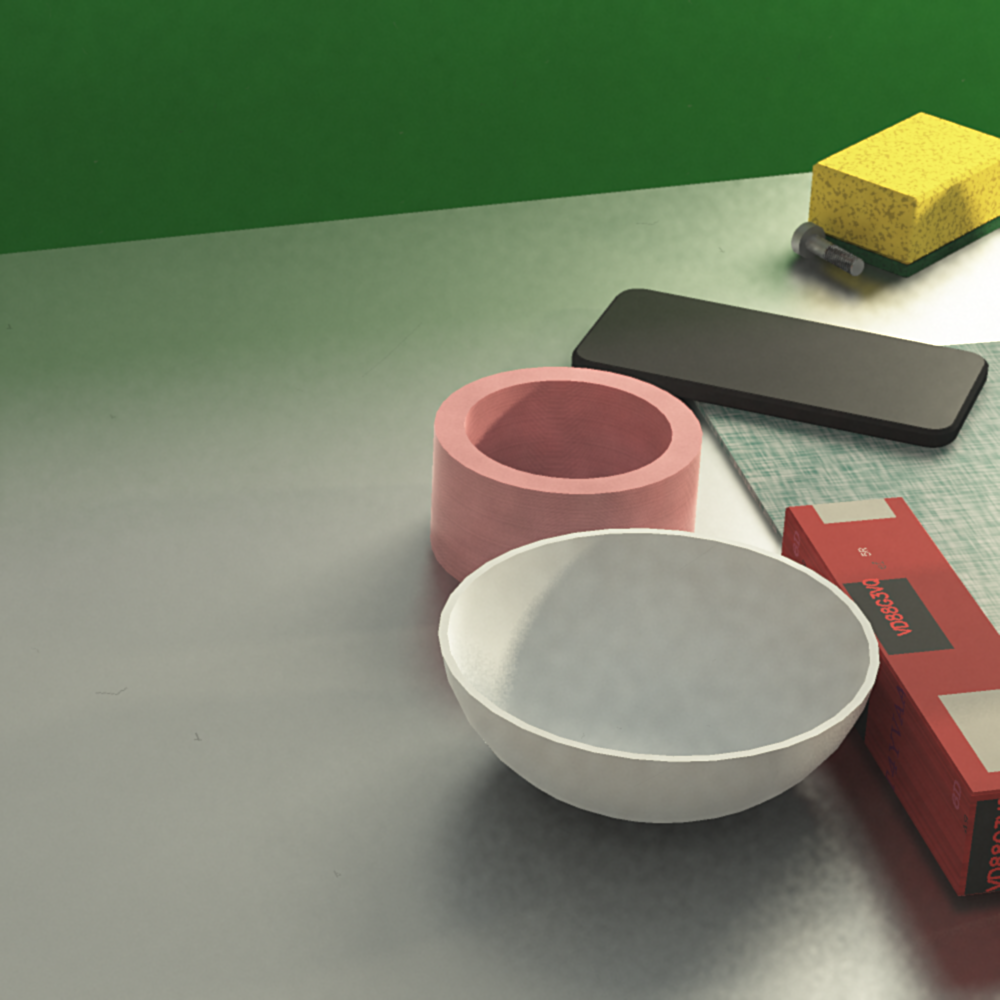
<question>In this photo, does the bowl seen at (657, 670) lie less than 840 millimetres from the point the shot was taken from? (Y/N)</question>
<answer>N.</answer>
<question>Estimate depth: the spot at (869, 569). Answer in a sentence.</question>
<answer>The depth is 1147 millimetres.</answer>
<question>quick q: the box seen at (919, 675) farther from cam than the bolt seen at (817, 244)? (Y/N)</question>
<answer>N.</answer>
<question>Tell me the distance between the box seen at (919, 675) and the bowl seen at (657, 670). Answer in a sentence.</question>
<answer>I get 101 millimetres.</answer>
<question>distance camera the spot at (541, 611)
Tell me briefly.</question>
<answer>Roughly 1141 millimetres from the viewpoint.</answer>
